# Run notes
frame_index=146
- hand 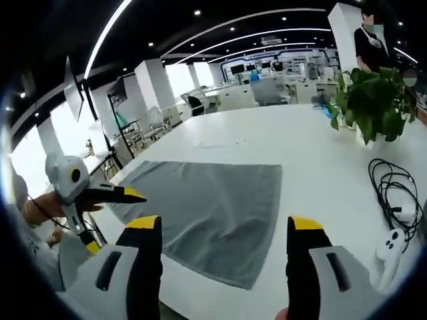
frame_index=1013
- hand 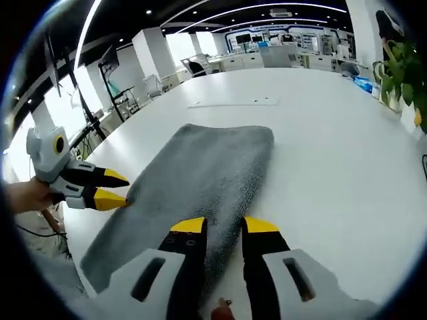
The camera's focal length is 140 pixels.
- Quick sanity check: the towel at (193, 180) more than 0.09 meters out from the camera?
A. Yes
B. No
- A
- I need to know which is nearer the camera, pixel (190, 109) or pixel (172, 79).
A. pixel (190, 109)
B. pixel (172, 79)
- A
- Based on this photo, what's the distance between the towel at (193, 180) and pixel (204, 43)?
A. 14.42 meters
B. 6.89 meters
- B
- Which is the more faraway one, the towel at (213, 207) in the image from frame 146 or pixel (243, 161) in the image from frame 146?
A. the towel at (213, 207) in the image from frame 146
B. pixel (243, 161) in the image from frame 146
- B
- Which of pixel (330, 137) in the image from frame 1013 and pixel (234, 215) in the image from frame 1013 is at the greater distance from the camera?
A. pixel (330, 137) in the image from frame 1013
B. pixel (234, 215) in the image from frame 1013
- A
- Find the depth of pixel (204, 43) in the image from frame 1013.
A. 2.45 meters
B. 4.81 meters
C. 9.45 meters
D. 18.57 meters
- B
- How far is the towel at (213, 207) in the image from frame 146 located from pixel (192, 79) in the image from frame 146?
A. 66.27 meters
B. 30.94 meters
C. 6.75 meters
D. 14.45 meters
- C
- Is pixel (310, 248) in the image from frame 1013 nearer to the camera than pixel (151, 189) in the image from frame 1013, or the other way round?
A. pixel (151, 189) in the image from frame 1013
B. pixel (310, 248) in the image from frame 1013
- B
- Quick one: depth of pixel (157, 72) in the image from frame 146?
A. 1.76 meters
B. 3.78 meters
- B
